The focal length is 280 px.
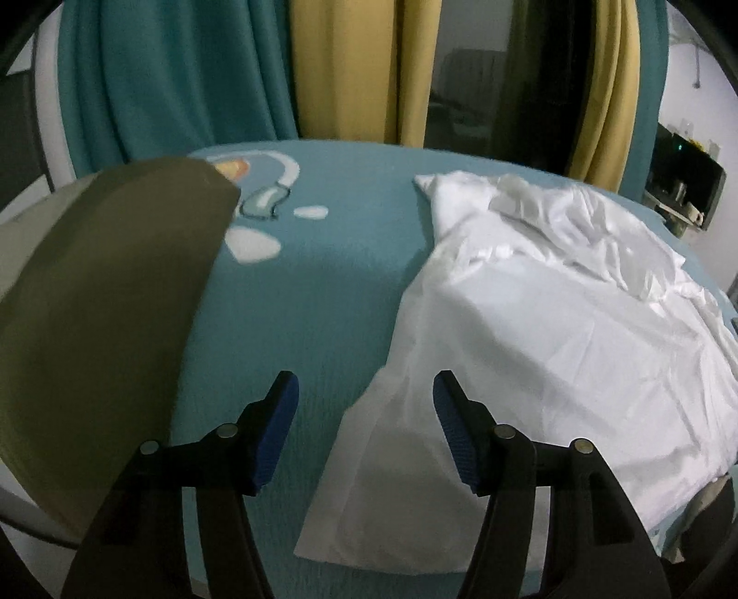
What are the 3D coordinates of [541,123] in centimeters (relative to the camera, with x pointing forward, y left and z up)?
(77.7, -67.7, 68.4)

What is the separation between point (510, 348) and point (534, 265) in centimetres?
8.8

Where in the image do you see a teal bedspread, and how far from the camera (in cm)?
(332, 286), 18.9 cm

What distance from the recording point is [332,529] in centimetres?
8.8

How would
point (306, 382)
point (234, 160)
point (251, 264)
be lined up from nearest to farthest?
point (306, 382) < point (251, 264) < point (234, 160)

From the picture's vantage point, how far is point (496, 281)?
0.18 meters

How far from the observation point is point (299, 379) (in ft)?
0.47

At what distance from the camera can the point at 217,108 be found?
445 mm

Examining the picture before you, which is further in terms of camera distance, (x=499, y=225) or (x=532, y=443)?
(x=499, y=225)

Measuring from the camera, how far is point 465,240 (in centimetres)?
19.4

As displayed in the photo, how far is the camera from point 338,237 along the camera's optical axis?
22.7 cm

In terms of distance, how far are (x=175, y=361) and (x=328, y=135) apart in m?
0.54

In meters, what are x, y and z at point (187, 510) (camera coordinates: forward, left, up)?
(0.086, 0.083, -0.098)

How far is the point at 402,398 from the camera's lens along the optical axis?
131 mm

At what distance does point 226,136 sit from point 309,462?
632mm

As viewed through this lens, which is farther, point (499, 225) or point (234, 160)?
point (234, 160)

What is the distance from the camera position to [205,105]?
17.24 inches

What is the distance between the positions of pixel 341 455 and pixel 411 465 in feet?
0.10
